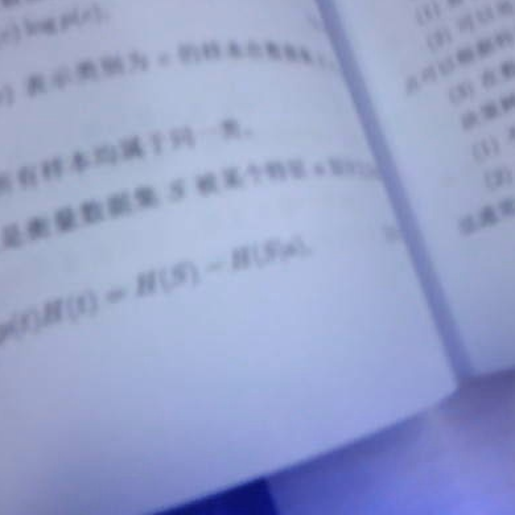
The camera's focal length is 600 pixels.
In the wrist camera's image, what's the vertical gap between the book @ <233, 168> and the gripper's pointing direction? 4 cm up
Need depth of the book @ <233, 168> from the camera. 9 cm
